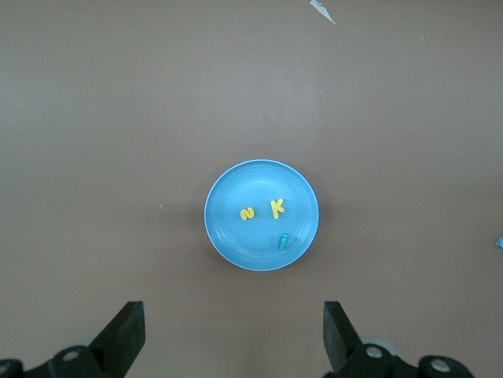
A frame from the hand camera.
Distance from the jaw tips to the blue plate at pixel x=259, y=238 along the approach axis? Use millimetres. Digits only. 387
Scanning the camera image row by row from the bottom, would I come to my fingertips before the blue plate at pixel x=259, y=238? yes
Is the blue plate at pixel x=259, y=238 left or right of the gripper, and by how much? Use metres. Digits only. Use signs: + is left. -0.020
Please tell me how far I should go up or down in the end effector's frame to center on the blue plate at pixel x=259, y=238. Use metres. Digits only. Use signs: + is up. -0.055
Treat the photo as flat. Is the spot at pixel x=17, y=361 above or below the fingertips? below
